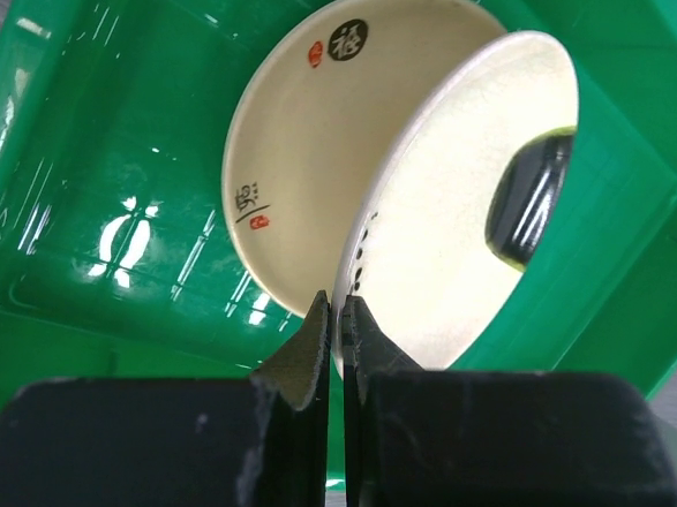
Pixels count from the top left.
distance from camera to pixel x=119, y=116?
16.3 centimetres.
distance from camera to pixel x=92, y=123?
16.1 centimetres.
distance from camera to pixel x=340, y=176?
19.9 centimetres.
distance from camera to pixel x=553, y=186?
20.8 centimetres.
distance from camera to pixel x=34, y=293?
17.9 centimetres.
